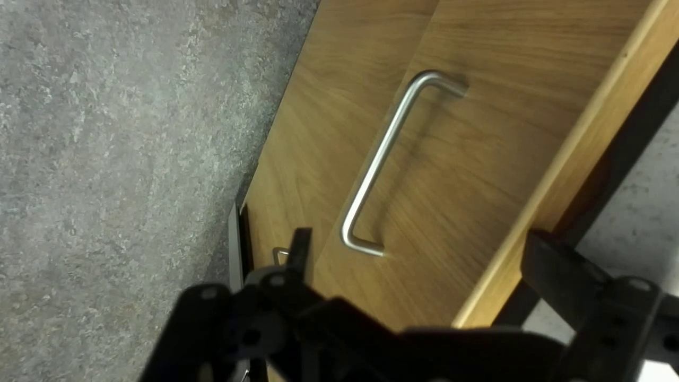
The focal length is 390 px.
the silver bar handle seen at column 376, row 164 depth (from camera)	24 centimetres
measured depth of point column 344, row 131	45 centimetres
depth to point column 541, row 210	16 centimetres
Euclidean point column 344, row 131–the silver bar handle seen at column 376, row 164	23 centimetres
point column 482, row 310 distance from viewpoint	17 centimetres
